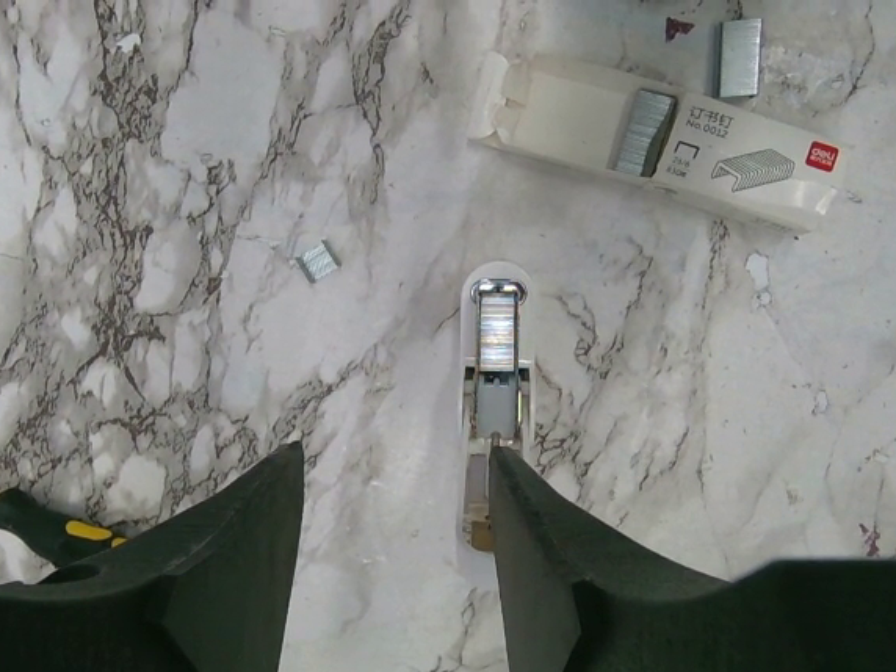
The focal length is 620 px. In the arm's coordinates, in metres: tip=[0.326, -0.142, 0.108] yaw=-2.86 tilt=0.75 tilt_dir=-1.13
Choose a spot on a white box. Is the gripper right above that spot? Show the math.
White box: at (737, 163)
Spot straight below the gripper: (440, 399)
Offset right in the image ≈ 0.096 m
Offset up in the image ≈ 0.081 m
Image right, in the arm's axes = (cos(yaw), sin(yaw)) = (cos(-2.86), sin(-2.86)) = (-0.961, -0.278)
Image up, in the arm's axes = (-sin(yaw), cos(yaw)) = (0.278, -0.961)
Move = offset right * image right + offset up * image up = 0.096 * (-0.961, -0.278) + 0.081 * (0.278, -0.961) = (-0.070, -0.105) m
New position = tip + move = (0.326, -0.142) + (-0.070, -0.105) = (0.256, -0.247) m
Distance to move = sqrt((-0.070)^2 + (-0.105)^2) = 0.126 m
Lined up (within 0.02 m)? 0.126 >= 0.02, so no
